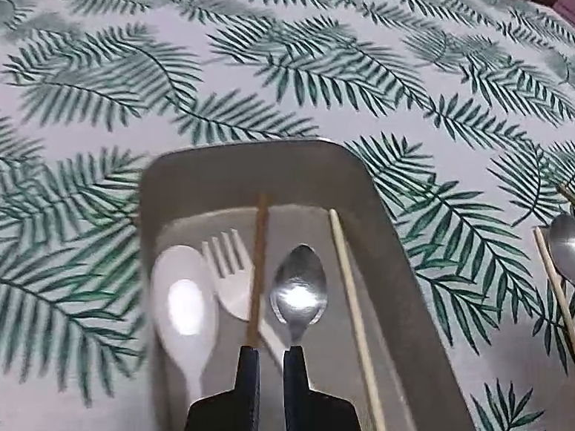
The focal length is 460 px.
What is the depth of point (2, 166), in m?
0.296
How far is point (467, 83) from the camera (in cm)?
41.7
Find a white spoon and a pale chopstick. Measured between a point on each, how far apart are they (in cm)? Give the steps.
White spoon: pixel (184, 310), depth ≈ 22.4 cm
Pale chopstick: pixel (539, 233), depth ≈ 30.3 cm
Gap across the image ≈ 24.9 cm
Depth gap = 30.3 − 22.4 = 7.9 cm
Distance = √(gap across the image² + depth gap²) = √(24.9² + 7.9²) = 26.1 cm
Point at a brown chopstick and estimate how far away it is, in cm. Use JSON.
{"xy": [263, 199], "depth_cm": 27.8}
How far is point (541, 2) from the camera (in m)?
0.739
